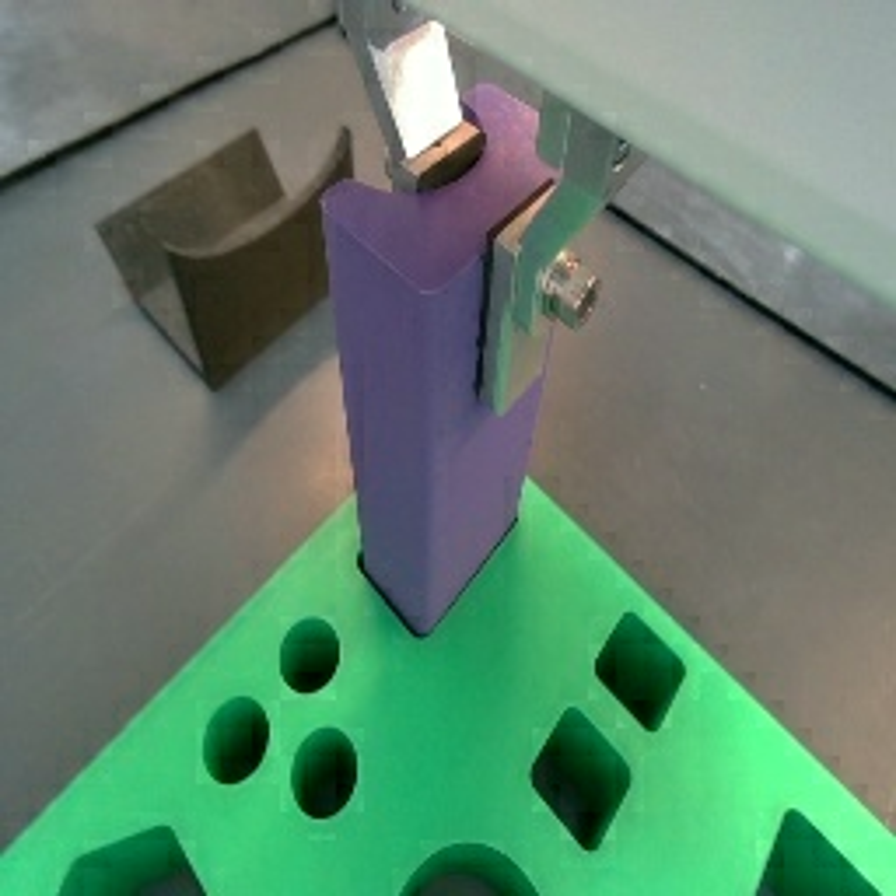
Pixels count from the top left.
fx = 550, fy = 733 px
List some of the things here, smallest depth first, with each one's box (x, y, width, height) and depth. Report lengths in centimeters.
green board with holes: [0, 483, 896, 413], 20.9 cm
brown curved bracket: [98, 130, 256, 258], 27.4 cm

